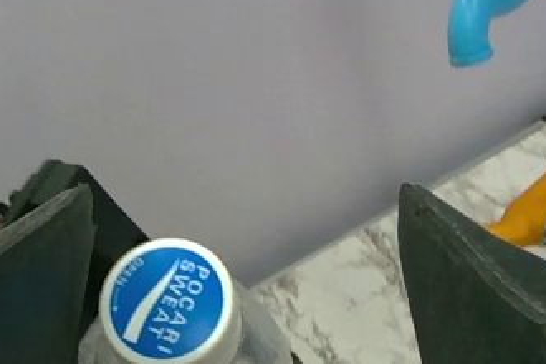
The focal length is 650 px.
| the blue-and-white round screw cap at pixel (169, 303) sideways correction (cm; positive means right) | -1.5 |
